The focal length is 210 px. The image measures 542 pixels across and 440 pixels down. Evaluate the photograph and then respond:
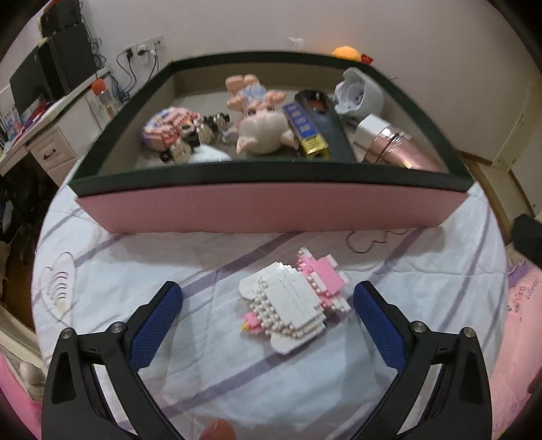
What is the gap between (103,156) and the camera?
4.66 inches

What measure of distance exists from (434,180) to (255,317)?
0.420 feet

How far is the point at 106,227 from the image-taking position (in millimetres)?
126

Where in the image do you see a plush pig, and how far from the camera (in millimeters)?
(261, 125), 141 millimeters

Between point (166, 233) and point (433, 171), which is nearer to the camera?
point (433, 171)

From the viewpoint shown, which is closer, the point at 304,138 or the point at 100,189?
the point at 100,189

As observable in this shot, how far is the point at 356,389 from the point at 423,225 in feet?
0.425

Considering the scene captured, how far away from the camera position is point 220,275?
11.9cm

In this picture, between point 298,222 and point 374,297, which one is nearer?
point 374,297

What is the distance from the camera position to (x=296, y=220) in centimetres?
12.3

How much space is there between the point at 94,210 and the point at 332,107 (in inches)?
9.35

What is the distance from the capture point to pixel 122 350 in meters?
0.051

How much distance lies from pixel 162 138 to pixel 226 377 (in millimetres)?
187

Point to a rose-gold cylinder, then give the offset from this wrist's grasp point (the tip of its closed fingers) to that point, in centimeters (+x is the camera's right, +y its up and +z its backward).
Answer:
(402, 149), offset (9.6, 8.6, 1.3)

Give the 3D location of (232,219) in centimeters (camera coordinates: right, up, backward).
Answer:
(-1.9, 0.2, -12.0)

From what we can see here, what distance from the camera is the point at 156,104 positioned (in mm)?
189

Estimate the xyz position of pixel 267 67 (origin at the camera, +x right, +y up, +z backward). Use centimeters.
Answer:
(0.2, 20.9, -22.4)

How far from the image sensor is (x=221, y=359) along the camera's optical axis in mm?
92

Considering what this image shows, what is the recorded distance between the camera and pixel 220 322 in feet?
0.341
